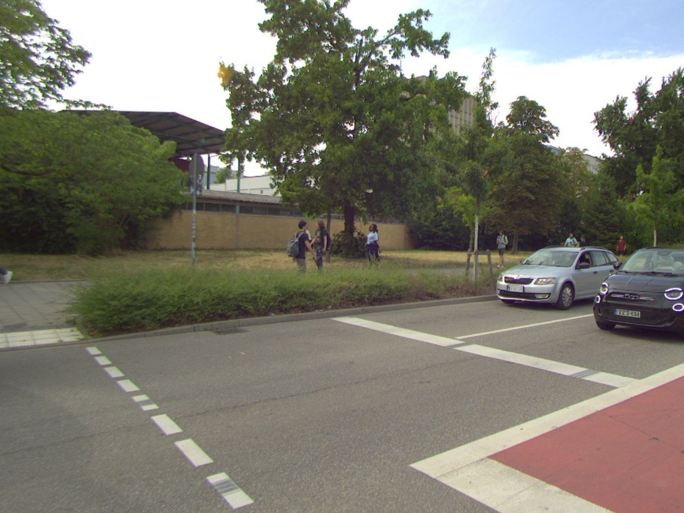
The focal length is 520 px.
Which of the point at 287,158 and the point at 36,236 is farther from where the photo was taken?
the point at 36,236

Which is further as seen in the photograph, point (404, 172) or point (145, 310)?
point (404, 172)

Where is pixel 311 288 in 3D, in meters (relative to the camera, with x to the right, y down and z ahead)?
(-0.57, 0.60, 10.35)

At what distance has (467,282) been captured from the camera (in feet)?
45.8

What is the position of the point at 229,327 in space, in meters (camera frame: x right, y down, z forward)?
(-1.87, 1.15, 9.00)

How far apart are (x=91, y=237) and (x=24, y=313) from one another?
1230cm

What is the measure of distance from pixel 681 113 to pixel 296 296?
47.9 metres

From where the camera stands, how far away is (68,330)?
837 cm

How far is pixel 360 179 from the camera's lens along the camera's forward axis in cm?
2019

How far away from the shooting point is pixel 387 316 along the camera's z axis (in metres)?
10.0

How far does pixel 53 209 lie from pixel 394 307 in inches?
674

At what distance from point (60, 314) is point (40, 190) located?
1456 centimetres

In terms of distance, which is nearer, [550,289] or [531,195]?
[550,289]

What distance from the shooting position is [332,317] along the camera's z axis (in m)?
9.96

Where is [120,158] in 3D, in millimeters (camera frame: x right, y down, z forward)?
(-6255, -2692, 15388)

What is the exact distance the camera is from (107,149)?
1555 centimetres

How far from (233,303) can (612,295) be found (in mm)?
6581

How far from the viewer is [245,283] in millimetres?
9886

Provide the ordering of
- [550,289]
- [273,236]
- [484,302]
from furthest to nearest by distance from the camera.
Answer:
1. [273,236]
2. [484,302]
3. [550,289]

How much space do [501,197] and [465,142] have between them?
22849mm

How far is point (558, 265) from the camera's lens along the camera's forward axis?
11877 mm

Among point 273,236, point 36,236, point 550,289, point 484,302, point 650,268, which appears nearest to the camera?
point 650,268

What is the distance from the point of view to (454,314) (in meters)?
10.4
